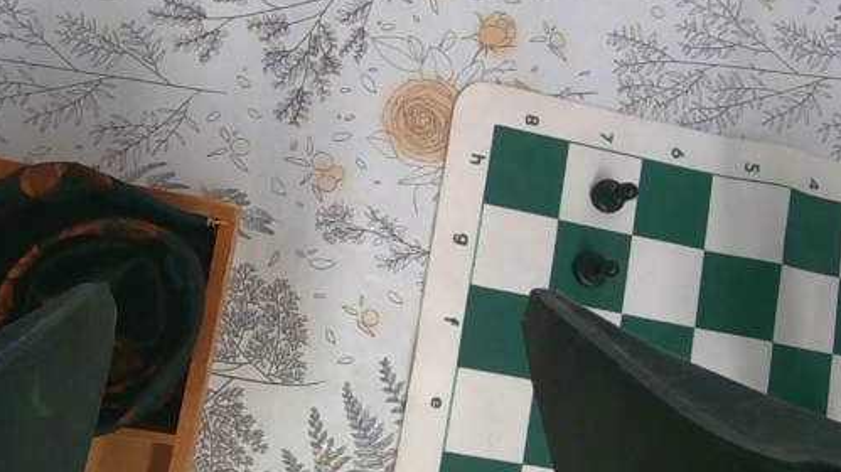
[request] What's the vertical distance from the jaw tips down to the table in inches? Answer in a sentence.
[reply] The tips are 6.7 inches up.
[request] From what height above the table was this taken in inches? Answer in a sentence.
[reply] The camera is at 12.5 inches.
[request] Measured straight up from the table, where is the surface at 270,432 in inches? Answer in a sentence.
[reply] It's 0.0 inches up.
